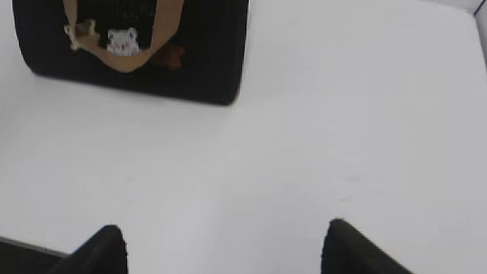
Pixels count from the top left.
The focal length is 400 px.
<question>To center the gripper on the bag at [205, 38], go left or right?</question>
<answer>left</answer>
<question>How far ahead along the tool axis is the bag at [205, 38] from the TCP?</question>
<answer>0.314 m</answer>
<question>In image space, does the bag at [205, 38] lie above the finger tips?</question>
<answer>yes</answer>
